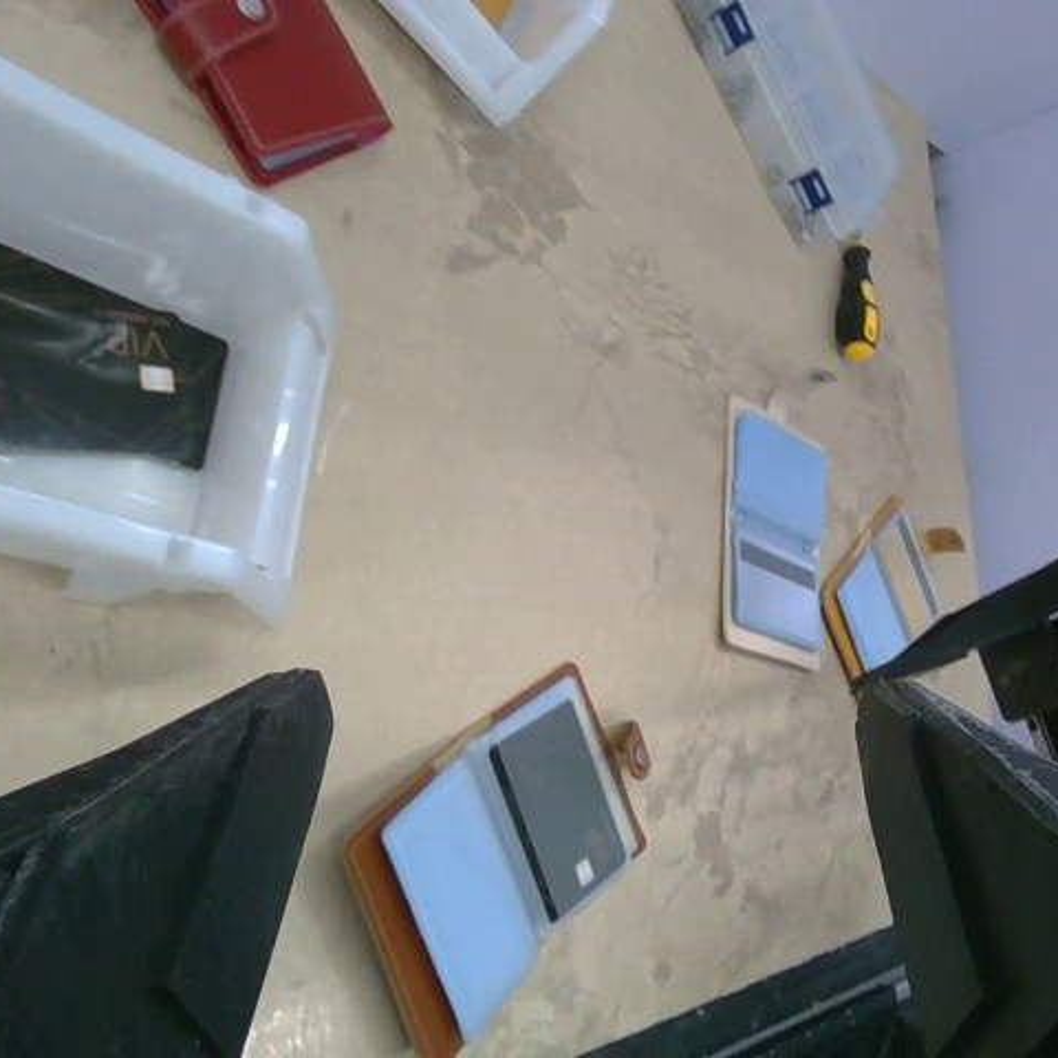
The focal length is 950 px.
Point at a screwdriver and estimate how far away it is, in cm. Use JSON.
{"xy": [856, 309], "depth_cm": 70.8}
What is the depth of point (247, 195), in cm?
28.9
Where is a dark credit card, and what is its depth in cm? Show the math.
Pixel: (71, 375)
Opposite edges: (42, 449), (60, 300)
Size in the image = sqrt((60 - 42)**2 + (449 - 300)**2) = 150 px
Actual size ~ 5.1 cm
Distance from the camera = focal length * actual size / size in the image = 950 * 5.1 / 150 = 32.3 cm
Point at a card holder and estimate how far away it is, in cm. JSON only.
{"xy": [258, 54], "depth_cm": 36.4}
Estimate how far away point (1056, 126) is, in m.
0.903
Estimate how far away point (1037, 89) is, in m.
0.882
